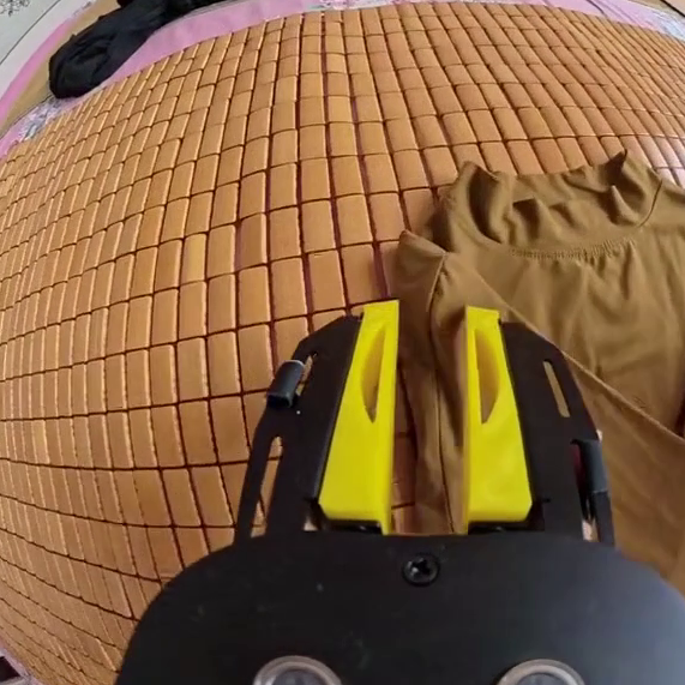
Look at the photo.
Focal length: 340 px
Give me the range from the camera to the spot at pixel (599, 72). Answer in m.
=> Its depth is about 0.227 m.
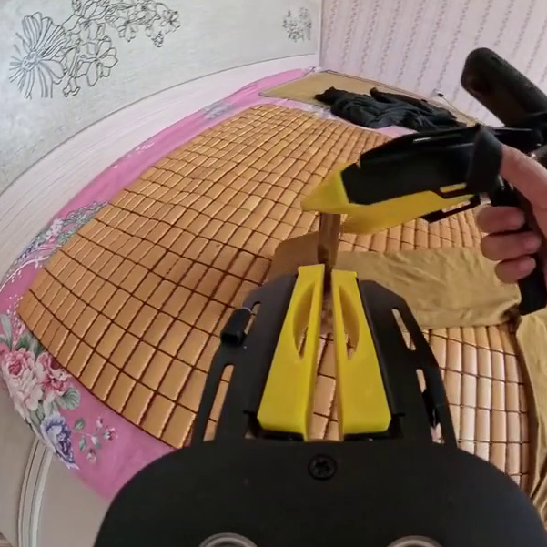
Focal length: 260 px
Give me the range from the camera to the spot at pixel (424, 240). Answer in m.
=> Its depth is about 0.412 m.
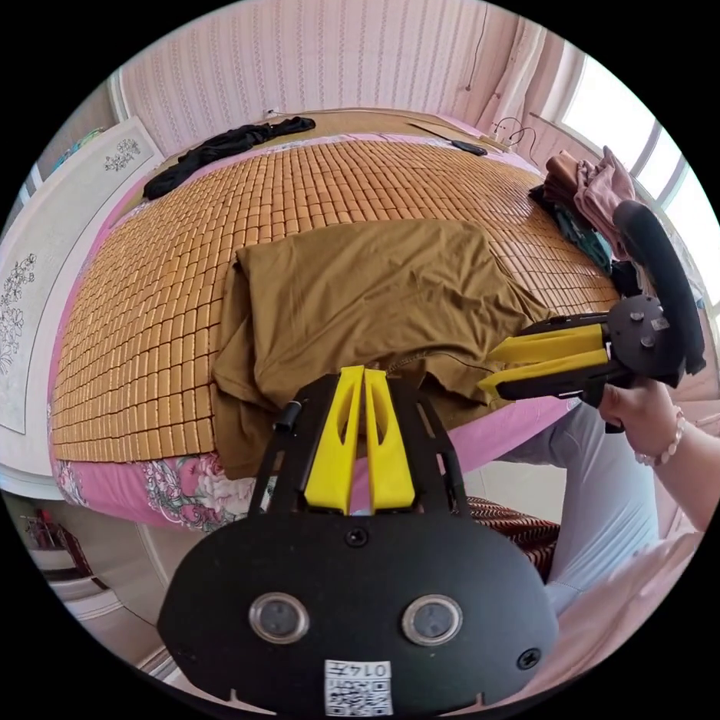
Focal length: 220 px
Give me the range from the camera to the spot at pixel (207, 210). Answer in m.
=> Its depth is about 0.384 m.
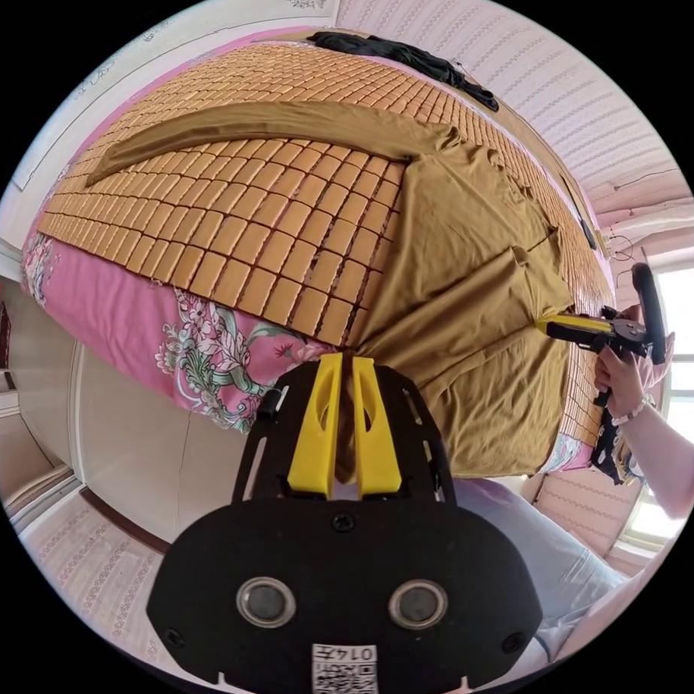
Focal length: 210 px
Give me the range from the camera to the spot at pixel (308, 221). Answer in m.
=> Its depth is about 0.197 m.
